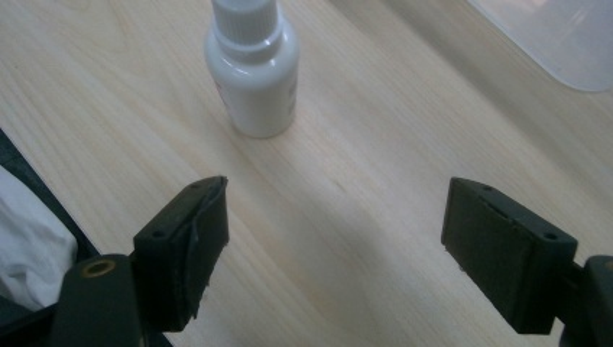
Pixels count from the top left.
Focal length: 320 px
Along the camera's viewing axis, the bottle at (253, 71) is 9 cm out.
How much farther the surface at (78, 246) is than the surface at (376, 103) from the camera: 6 cm.
Along the camera's viewing axis, the surface at (534, 273) is 7 cm out.
The distance of the surface at (376, 103) from the bottle at (253, 71) is about 8 cm.
Looking through the camera, the surface at (57, 155) is about 14 cm away.
